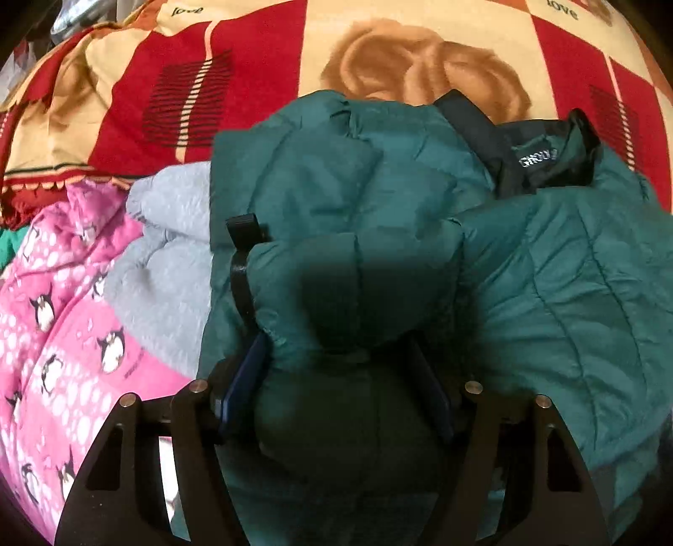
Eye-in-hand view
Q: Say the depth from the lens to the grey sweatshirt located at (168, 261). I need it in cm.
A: 18.9 centimeters
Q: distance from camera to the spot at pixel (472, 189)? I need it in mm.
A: 135 millimeters
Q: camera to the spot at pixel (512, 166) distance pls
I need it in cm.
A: 14.1 centimeters
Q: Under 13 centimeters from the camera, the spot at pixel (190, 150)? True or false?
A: false
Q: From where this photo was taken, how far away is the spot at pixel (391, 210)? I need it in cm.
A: 12.3 centimeters
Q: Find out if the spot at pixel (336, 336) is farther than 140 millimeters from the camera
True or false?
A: false
